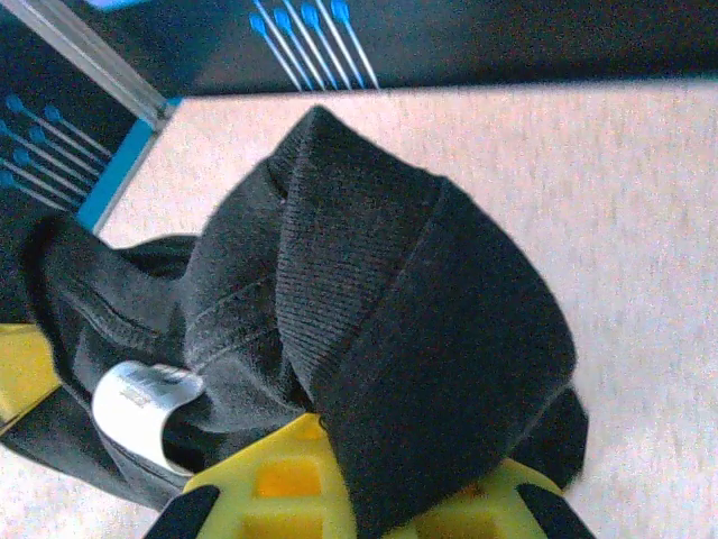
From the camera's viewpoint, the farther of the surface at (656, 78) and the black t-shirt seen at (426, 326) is the surface at (656, 78).
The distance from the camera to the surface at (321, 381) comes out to 6.7cm.
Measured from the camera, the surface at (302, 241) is 6.7cm away.
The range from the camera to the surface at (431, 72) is 42.0cm.
